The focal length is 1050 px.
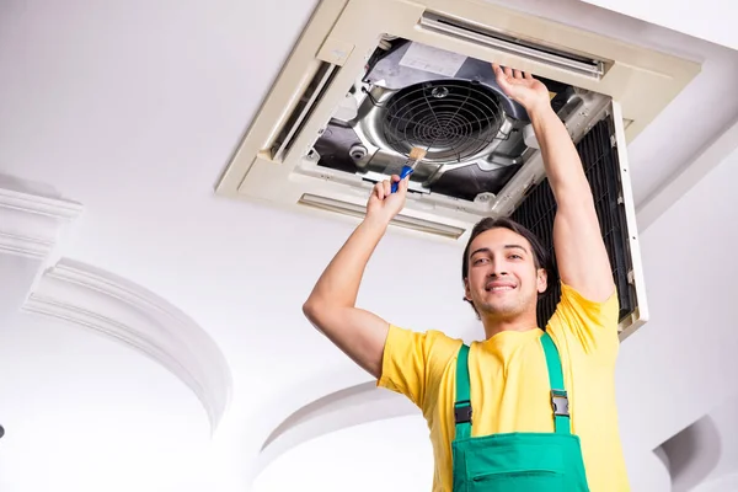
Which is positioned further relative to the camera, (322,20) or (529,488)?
(322,20)

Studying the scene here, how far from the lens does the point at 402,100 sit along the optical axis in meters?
2.92

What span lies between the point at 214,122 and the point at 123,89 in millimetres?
276

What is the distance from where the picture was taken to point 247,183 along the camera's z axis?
326 centimetres

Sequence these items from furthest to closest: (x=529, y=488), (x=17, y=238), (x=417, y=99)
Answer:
1. (x=17, y=238)
2. (x=417, y=99)
3. (x=529, y=488)

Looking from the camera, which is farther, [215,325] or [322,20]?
[215,325]

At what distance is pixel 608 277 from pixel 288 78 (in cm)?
118

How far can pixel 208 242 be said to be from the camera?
3.63m

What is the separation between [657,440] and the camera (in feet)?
15.3

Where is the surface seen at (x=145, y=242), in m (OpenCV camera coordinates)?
(-0.77, -0.01, 3.64)

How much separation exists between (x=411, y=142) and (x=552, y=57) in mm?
525

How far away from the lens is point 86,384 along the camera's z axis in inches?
185

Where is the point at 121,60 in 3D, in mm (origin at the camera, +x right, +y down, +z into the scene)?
(-682, -510, 2891)

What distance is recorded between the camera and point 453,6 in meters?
2.60

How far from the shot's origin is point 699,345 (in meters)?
3.98

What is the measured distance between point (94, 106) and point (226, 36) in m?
0.52

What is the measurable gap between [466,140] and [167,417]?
249cm

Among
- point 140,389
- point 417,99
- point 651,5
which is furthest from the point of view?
point 140,389

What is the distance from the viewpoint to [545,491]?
5.74 feet

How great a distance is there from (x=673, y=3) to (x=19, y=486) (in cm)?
441

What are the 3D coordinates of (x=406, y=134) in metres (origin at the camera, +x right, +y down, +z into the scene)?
(0.11, -0.32, 3.04)

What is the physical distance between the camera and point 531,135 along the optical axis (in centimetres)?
296
